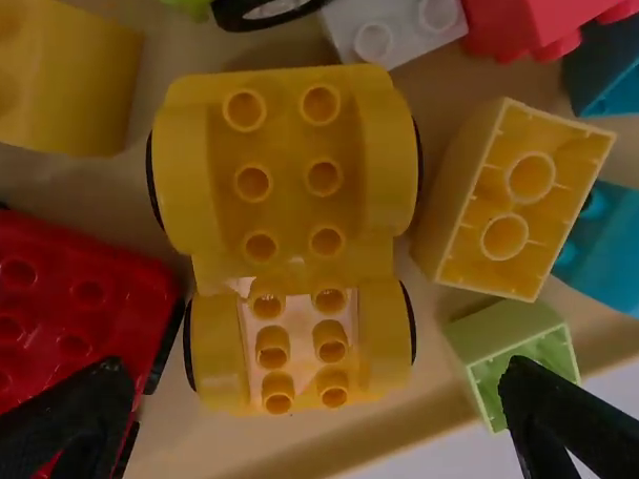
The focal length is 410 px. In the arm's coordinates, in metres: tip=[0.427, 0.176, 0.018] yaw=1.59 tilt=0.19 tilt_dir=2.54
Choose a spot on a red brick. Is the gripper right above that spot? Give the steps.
Red brick: pixel (543, 13)
Spot straight below the gripper: (306, 341)
Offset right in the image: about 0.046 m
Offset up in the image: about 0.078 m
Image right, in the arm's axes = (cos(yaw), sin(yaw)) = (cos(1.59), sin(1.59)) = (-0.019, 1.000)
Image up, in the arm's axes = (-sin(yaw), cos(yaw)) = (-1.000, -0.019)
Move = offset right * image right + offset up * image up = 0.046 * (-0.019, 1.000) + 0.078 * (-1.000, -0.019) = (-0.079, 0.045) m
New position = tip + move = (0.427, 0.176) + (-0.079, 0.045) = (0.348, 0.221) m
Length of the move = sqrt((-0.079)^2 + 0.045^2) = 0.091 m
Lined up (within 0.02 m)? 0.091 >= 0.02, so no
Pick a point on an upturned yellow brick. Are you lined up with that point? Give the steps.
Upturned yellow brick: pixel (513, 198)
Spot straight below the gripper: (306, 341)
Offset right in the image: about 0.052 m
Offset up in the image: about 0.039 m
Image right, in the arm's axes = (cos(yaw), sin(yaw)) = (cos(1.59), sin(1.59)) = (-0.019, 1.000)
Image up, in the arm's axes = (-sin(yaw), cos(yaw)) = (-1.000, -0.019)
Move = offset right * image right + offset up * image up = 0.052 * (-0.019, 1.000) + 0.039 * (-1.000, -0.019) = (-0.040, 0.051) m
New position = tip + move = (0.427, 0.176) + (-0.040, 0.051) = (0.387, 0.227) m
Length of the move = sqrt((-0.040)^2 + 0.051^2) = 0.065 m
Lined up (within 0.02 m)? 0.065 >= 0.02, so no
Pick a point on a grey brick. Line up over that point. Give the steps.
Grey brick: pixel (397, 17)
Spot straight below the gripper: (306, 341)
Offset right in the image: about 0.023 m
Offset up in the image: about 0.082 m
Image right, in the arm's axes = (cos(yaw), sin(yaw)) = (cos(1.59), sin(1.59)) = (-0.019, 1.000)
Image up, in the arm's axes = (-sin(yaw), cos(yaw)) = (-1.000, -0.019)
Move = offset right * image right + offset up * image up = 0.023 * (-0.019, 1.000) + 0.082 * (-1.000, -0.019) = (-0.082, 0.021) m
New position = tip + move = (0.427, 0.176) + (-0.082, 0.021) = (0.345, 0.197) m
Length of the move = sqrt((-0.082)^2 + 0.021^2) = 0.085 m
Already lined up (within 0.02 m)? 0.085 >= 0.02, so no
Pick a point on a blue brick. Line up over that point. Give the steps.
Blue brick: pixel (609, 248)
Spot straight below the gripper: (306, 341)
Offset right in the image: about 0.086 m
Offset up in the image: about 0.022 m
Image right, in the arm's axes = (cos(yaw), sin(yaw)) = (cos(1.59), sin(1.59)) = (-0.019, 1.000)
Image up, in the arm's axes = (-sin(yaw), cos(yaw)) = (-1.000, -0.019)
Move = offset right * image right + offset up * image up = 0.086 * (-0.019, 1.000) + 0.022 * (-1.000, -0.019) = (-0.024, 0.086) m
New position = tip + move = (0.427, 0.176) + (-0.024, 0.086) = (0.403, 0.262) m
Length of the move = sqrt((-0.024)^2 + 0.086^2) = 0.089 m
Already lined up (within 0.02 m)? 0.089 >= 0.02, so no
